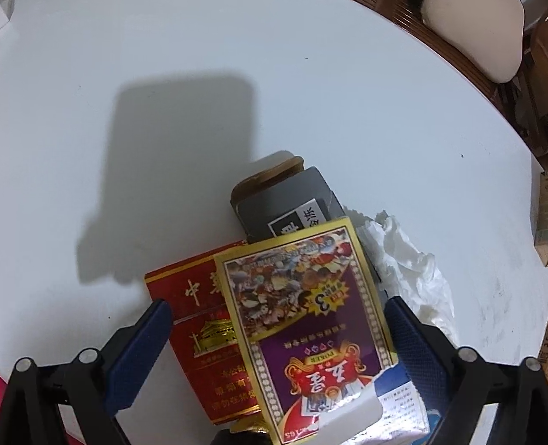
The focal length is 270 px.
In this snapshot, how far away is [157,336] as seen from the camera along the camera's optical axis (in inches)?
3.69

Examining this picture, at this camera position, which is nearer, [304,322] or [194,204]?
[304,322]

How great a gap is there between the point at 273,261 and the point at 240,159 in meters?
0.077

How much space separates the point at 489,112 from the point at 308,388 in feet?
1.136

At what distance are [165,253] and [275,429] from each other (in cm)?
10.6

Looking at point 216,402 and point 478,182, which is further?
point 478,182

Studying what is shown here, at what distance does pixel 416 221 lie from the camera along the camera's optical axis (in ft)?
0.572

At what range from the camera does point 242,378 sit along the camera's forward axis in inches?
4.57

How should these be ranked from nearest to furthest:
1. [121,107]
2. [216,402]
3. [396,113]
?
1. [216,402]
2. [121,107]
3. [396,113]

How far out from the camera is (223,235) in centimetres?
14.8

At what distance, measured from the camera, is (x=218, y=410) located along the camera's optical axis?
0.359 ft

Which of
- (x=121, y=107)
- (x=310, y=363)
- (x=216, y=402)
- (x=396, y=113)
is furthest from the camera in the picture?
(x=396, y=113)

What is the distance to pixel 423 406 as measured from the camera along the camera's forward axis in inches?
4.59

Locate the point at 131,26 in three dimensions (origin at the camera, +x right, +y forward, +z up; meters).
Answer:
(-0.121, 0.155, 0.164)

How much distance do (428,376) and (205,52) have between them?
0.224 metres

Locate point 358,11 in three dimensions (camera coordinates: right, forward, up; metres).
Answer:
(0.087, 0.204, 0.222)

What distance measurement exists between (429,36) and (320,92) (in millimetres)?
745

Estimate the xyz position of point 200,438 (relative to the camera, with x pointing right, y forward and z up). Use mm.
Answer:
(-48, 125, -139)

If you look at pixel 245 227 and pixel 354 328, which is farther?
pixel 245 227

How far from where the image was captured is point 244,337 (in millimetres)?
95

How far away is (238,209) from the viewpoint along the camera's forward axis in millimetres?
128

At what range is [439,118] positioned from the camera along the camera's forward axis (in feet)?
0.649

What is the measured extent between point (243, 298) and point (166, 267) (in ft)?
0.146
